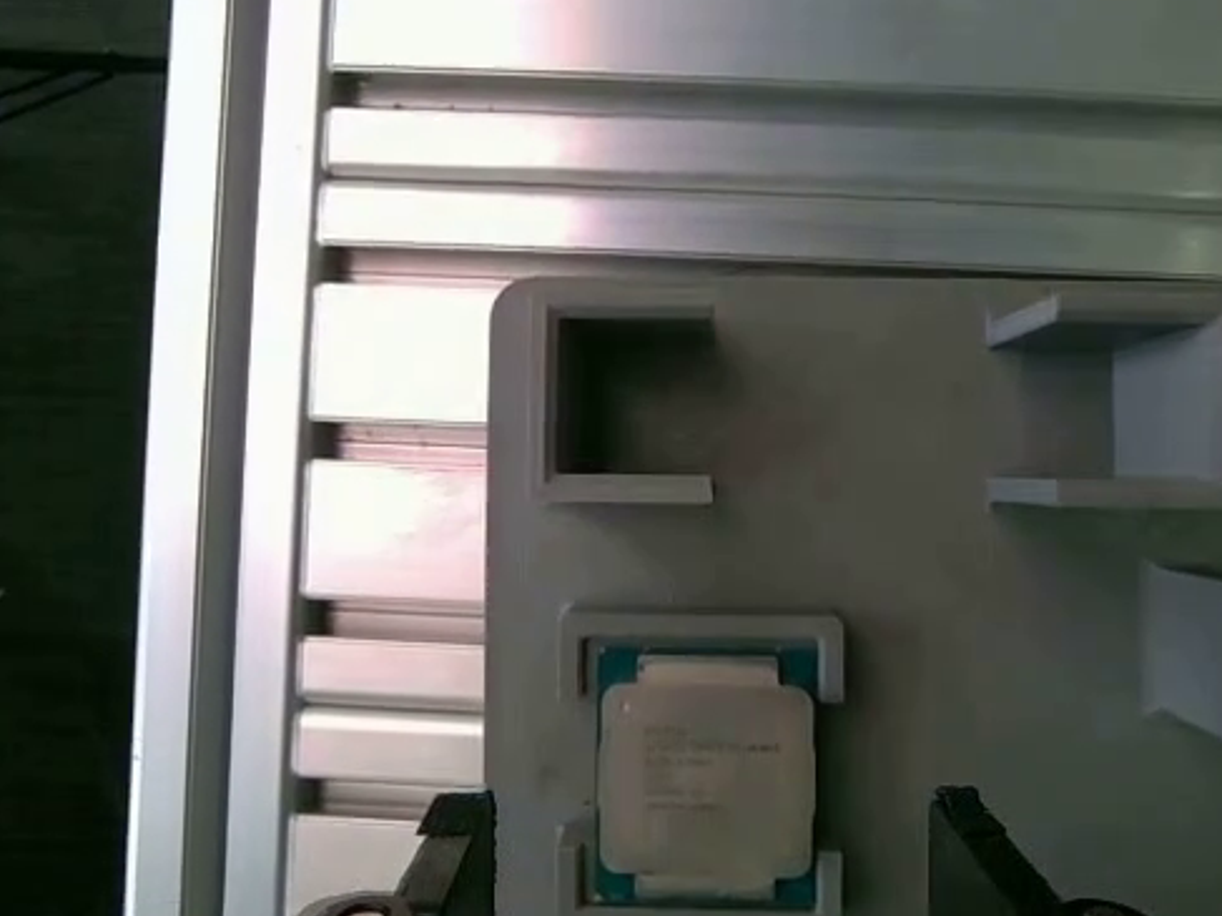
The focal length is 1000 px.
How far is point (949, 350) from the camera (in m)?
0.215
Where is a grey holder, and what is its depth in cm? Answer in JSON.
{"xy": [1132, 372], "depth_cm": 20.5}
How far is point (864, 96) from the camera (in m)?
0.224
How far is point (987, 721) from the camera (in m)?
0.213
